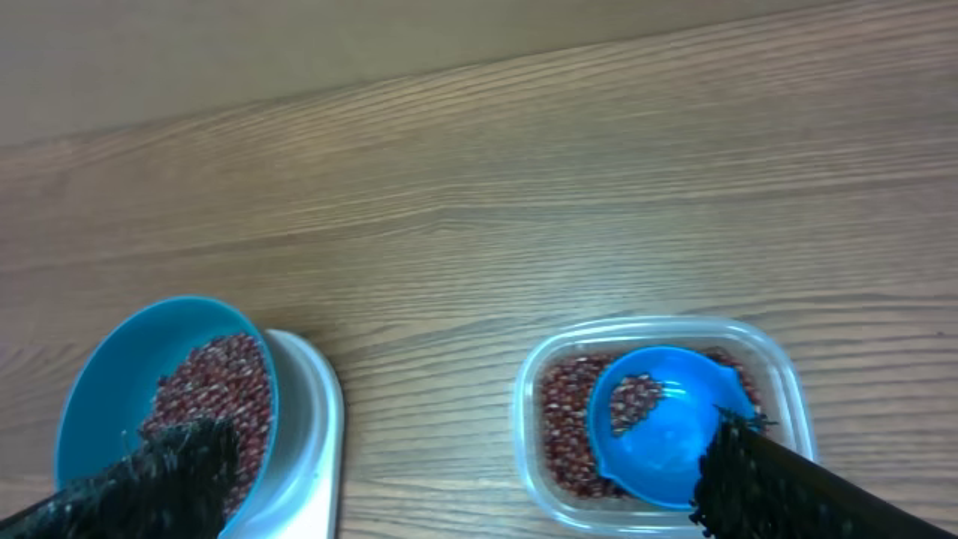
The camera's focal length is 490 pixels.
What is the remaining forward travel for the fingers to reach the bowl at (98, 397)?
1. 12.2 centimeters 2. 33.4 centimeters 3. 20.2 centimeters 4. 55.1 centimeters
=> 3.
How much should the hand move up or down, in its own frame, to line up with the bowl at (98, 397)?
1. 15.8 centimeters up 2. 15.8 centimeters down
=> 2.
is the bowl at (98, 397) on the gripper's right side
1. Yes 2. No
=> 2.
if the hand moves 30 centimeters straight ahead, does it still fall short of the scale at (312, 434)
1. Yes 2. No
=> 2.
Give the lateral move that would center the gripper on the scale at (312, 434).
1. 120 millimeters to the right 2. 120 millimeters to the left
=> 2.
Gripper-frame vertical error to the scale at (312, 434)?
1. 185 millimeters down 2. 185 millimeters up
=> 1.
